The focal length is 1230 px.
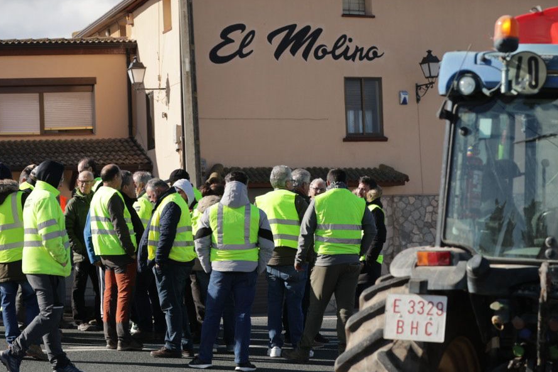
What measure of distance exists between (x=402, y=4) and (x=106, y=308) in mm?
20905

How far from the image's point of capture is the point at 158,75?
107 ft

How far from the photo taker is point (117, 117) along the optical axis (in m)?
34.3

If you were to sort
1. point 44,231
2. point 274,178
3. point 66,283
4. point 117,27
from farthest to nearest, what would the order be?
point 117,27 > point 66,283 > point 274,178 > point 44,231

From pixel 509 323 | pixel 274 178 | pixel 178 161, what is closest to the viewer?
pixel 509 323

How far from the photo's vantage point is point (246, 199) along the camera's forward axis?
11.8 m

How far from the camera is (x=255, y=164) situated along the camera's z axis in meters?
31.3

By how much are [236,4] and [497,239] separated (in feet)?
86.3

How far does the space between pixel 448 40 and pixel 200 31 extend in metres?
6.81

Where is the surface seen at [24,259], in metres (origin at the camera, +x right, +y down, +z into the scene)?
(-2.24, 0.65, 10.95)

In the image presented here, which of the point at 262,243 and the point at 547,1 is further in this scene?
the point at 547,1

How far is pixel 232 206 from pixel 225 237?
344 mm

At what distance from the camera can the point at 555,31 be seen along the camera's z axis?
790 centimetres

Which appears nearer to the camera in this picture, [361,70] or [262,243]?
[262,243]

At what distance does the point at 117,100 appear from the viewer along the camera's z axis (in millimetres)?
34298

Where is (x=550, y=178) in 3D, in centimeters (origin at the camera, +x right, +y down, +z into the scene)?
(123, -3, 553)

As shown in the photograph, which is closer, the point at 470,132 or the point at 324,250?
the point at 470,132

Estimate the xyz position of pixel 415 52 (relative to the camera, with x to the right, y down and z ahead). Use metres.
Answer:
(3.64, -3.55, 32.69)

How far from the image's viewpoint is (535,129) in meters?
5.56

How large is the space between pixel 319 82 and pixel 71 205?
59.5 feet

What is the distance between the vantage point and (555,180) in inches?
217

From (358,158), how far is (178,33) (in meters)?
5.67

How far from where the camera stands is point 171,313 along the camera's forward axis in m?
12.7
